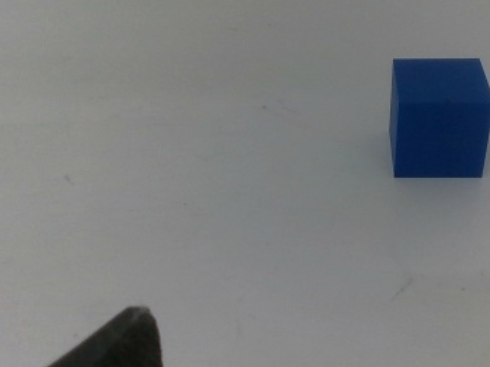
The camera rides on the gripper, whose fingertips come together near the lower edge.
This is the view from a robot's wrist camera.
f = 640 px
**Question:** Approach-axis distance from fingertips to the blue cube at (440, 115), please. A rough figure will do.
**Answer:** Something like 24 cm.

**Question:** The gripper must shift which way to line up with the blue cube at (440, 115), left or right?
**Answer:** For the blue cube at (440, 115), it's right.

